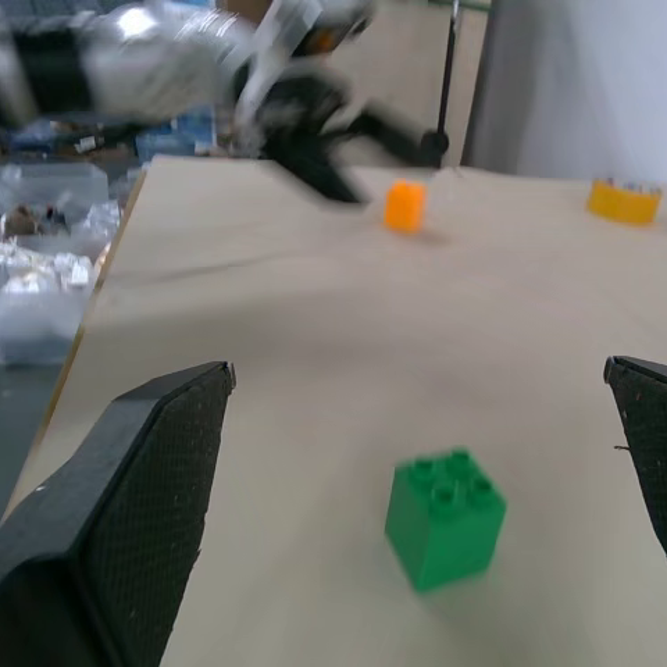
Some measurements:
### Determine whether the orange cube at <403, 204> is narrower than 2 centimetres. Answer in JSON.
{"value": false}

### Of the orange cube at <403, 204> and the green cube at <446, 517>, which lies nearer to the camera? Answer in JSON.
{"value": "green cube"}

